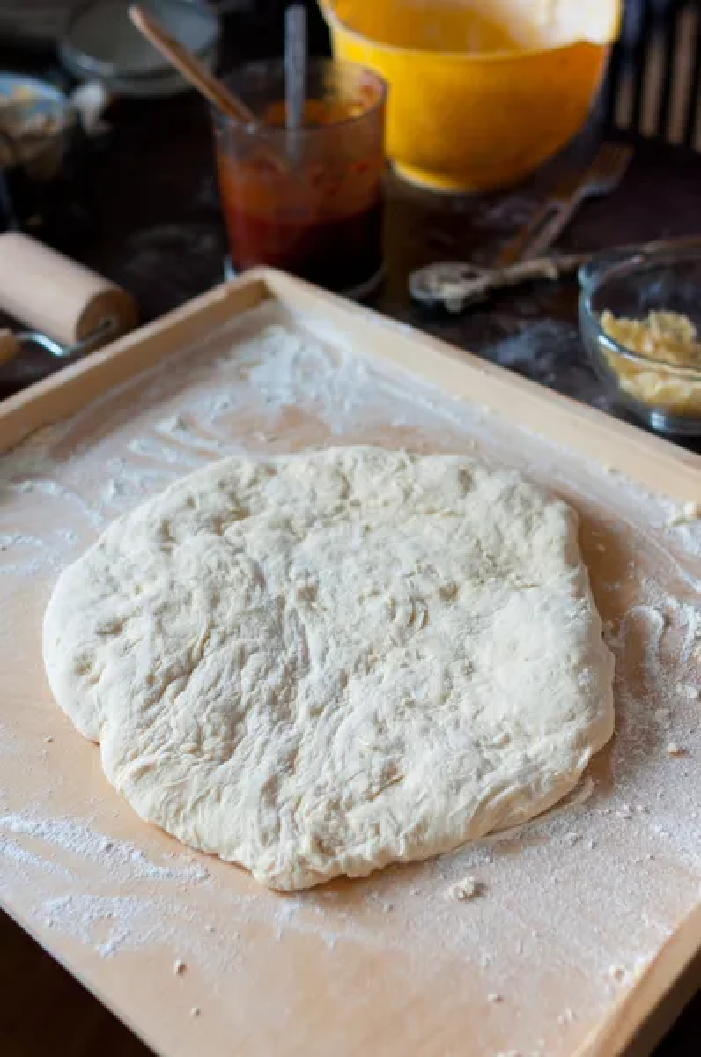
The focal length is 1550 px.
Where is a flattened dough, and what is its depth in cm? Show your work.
Location: (335, 659)
Opposite edges: (50, 665), (605, 654)
Size in the image = √((605 - 50)² + (665 - 654)²) = 555 px
Actual size ≈ 26.0 cm
Distance = focal length · actual size / size in the image = 1550 · 26.0 / 555 = 72.6 cm
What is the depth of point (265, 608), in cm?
75.0
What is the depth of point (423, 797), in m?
0.680
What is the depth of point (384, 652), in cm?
73.4
